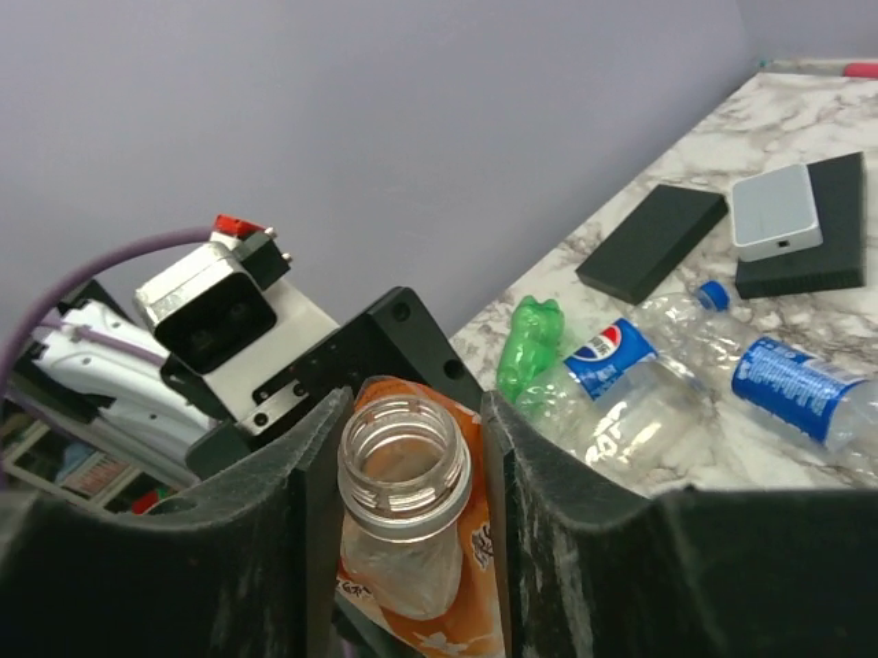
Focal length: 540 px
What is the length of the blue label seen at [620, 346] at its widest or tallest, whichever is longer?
Roughly 7.4 centimeters
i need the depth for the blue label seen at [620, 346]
Roughly 51.6 centimeters
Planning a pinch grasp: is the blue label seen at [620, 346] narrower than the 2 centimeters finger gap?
No
